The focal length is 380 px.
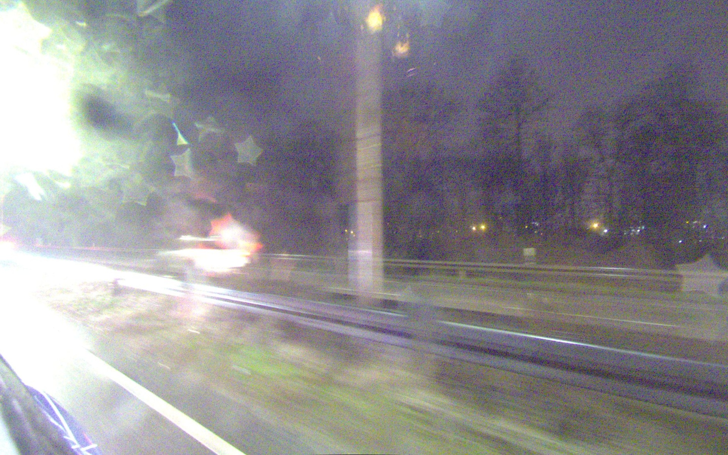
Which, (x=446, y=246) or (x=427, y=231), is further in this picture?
(x=427, y=231)

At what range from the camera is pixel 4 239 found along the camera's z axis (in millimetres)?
23671

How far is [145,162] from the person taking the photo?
76215mm

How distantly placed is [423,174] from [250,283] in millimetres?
29317

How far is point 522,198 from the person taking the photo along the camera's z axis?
137ft

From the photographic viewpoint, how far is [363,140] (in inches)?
163

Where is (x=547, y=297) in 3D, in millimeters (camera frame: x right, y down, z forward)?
(5719, 2108, 11456)

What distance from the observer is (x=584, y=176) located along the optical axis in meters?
35.3

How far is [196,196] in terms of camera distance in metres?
39.6

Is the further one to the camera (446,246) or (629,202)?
(629,202)

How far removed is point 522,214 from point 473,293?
27357 millimetres

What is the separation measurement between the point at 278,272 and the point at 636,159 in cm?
2433

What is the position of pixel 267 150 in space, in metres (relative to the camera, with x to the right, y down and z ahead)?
(-14.11, -11.33, 58.48)

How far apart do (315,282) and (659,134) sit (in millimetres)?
21504

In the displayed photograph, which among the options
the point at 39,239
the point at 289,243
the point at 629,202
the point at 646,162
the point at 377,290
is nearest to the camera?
the point at 377,290

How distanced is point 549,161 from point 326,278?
136ft

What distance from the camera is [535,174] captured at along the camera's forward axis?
1354 inches

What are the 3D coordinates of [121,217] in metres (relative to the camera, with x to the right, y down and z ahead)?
(-34.20, -1.31, 54.53)

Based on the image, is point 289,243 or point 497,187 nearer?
point 497,187

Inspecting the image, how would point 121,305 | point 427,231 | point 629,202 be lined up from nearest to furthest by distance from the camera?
point 121,305, point 427,231, point 629,202

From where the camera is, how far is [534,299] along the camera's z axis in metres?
12.1

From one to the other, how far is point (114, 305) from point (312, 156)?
40.0 metres

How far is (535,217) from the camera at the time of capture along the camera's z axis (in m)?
32.9
